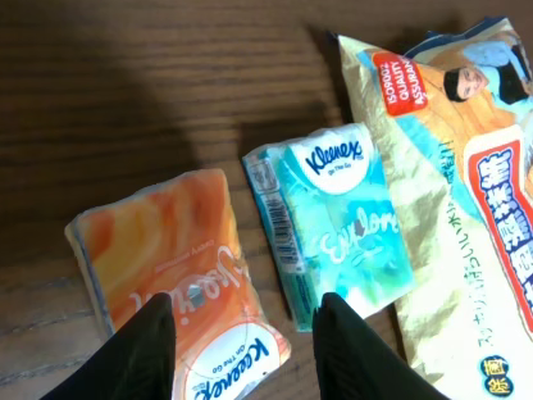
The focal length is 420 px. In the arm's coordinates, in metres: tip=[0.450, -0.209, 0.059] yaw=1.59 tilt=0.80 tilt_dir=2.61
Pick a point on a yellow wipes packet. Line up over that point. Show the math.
Yellow wipes packet: pixel (496, 321)
Where the gripper would land: (186, 303)
Gap right in the picture ≈ 0.137 m
Gap up in the picture ≈ -0.013 m
Picture right, in the arm's axes = (cos(yaw), sin(yaw)) = (cos(1.59), sin(1.59)) = (-0.019, 1.000)
Picture up, in the arm's axes = (-sin(yaw), cos(yaw)) = (-1.000, -0.019)
Move = gap right × picture right + gap up × picture up = 0.137 × (-0.019, 1.000) + (-0.013) × (-1.000, -0.019) = (0.010, 0.137) m
Target = tip + move = (0.450, -0.209) + (0.010, 0.137) = (0.460, -0.072) m
Distance to move = √(0.010² + 0.137²) = 0.137 m
Lined up before moving (within 0.02 m)? 0.137 ≥ 0.02, so no
